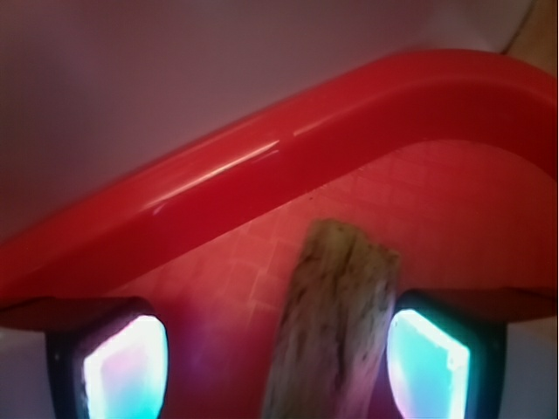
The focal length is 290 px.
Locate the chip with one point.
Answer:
(336, 324)

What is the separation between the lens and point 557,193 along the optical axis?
0.08 m

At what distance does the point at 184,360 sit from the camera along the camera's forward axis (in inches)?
3.14
